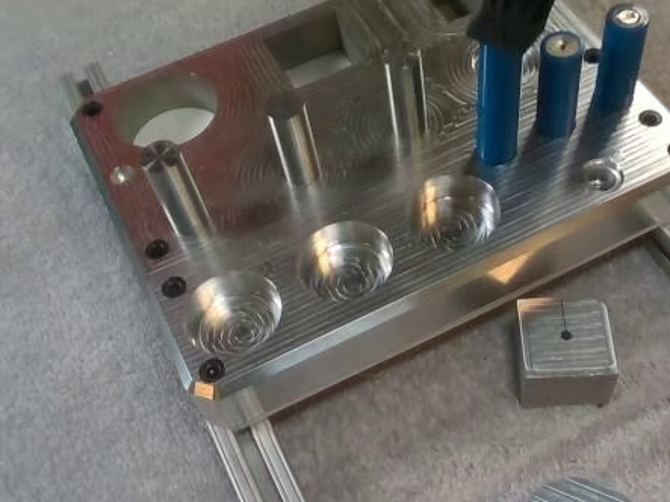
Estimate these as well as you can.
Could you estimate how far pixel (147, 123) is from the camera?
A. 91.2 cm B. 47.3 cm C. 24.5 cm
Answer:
B
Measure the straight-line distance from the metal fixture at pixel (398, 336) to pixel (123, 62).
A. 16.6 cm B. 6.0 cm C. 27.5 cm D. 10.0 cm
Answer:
C
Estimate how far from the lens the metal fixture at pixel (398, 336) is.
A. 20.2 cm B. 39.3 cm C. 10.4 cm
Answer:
B
